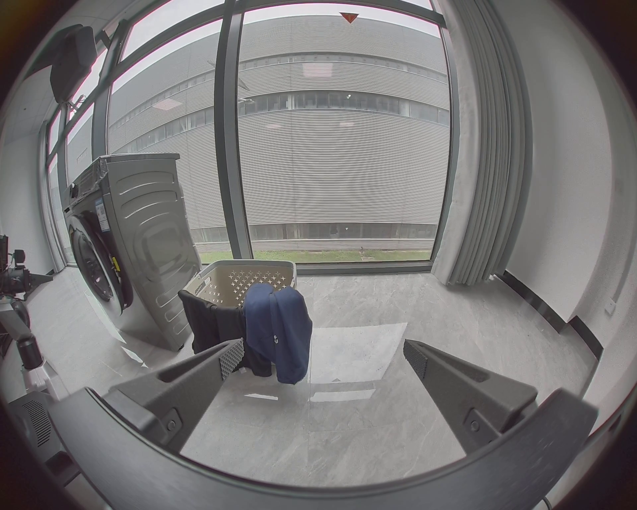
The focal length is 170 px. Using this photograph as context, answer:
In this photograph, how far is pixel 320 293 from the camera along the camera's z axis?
1034 millimetres

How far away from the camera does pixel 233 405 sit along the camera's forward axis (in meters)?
0.444

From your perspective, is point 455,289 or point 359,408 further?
point 455,289

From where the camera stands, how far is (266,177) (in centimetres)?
101.6

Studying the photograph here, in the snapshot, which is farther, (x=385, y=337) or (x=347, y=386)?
(x=385, y=337)

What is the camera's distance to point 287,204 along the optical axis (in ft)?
3.598

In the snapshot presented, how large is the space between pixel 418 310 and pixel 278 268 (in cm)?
78.3

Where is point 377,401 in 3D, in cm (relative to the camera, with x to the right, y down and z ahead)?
(20.2, 50.3, 46.5)

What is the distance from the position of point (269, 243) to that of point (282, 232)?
0.124 m

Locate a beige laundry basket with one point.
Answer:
[228, 273]

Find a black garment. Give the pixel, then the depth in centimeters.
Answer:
(209,326), 47.2 centimeters

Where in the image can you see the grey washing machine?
(143, 219)

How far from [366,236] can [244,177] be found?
91.8 cm

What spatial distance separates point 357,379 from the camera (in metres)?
0.553

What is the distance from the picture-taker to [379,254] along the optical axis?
126.6cm

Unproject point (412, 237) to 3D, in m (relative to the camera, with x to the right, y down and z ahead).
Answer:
(0.710, -0.134, 1.206)

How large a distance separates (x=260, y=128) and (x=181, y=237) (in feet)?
2.550

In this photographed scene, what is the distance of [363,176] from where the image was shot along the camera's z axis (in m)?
1.022

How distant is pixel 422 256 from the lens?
50.23 inches

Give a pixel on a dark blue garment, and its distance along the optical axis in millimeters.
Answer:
[279,328], 426 millimeters

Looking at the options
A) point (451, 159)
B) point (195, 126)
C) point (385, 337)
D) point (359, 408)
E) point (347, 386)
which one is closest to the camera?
point (359, 408)
